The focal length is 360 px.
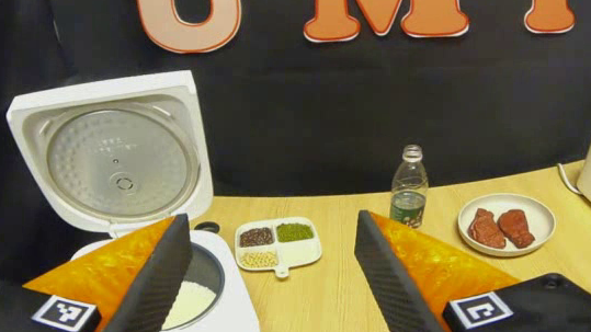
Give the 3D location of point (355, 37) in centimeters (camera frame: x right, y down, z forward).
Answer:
(13.3, -30.1, 68.6)

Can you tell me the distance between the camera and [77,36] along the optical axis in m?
0.799

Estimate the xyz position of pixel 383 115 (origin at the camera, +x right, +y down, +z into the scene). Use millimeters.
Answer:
(199, -122, 768)

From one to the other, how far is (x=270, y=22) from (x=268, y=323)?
0.672m

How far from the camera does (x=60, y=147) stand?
373 millimetres

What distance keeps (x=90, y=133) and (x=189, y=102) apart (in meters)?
0.136

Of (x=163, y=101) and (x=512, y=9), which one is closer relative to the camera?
(x=163, y=101)

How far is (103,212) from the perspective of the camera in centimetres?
45.9

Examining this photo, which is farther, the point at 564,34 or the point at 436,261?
the point at 564,34

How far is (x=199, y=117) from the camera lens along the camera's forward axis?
403mm

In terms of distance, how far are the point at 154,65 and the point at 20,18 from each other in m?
0.416

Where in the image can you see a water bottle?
[408, 192]

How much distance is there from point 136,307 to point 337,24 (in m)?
0.712

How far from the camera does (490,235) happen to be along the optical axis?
580mm

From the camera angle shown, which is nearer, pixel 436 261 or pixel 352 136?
pixel 436 261

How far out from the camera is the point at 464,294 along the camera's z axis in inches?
3.65

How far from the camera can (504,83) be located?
0.676 m

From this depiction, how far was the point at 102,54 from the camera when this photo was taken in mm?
832
